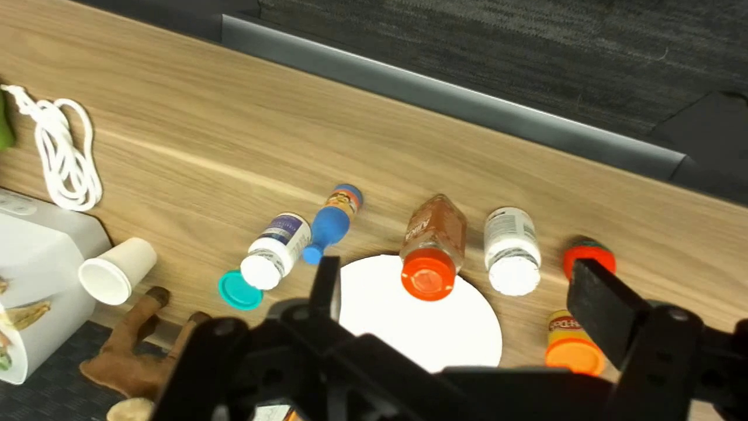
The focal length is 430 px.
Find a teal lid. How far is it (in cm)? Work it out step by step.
Location: (240, 294)
Edges: (222, 276), (256, 307)
Size in the image = √((256 - 222)² + (307 - 276)²) = 46 px
Actual size ≈ 5.0 cm
Distance from the camera = focal length · actual size / size in the image = 430 · 5.0 / 46 = 46.7 cm
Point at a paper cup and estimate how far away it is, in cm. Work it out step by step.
Location: (110, 273)
Edges: (102, 254), (137, 283)
Size in the image = √((137 - 102)² + (283 - 254)²) = 45 px
Actual size ≈ 5.0 cm
Distance from the camera = focal length · actual size / size in the image = 430 · 5.0 / 45 = 47.8 cm
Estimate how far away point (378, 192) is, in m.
0.435
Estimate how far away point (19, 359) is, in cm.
46.1
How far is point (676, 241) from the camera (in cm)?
39.0
